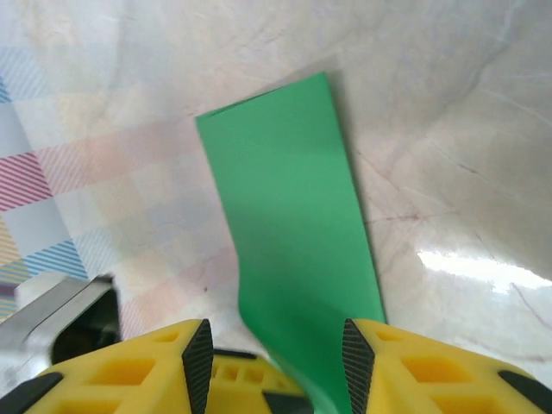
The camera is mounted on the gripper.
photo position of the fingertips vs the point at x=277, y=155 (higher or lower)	lower
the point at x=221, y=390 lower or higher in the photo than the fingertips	lower
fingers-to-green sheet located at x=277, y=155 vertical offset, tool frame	3 cm up
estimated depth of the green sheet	15 cm
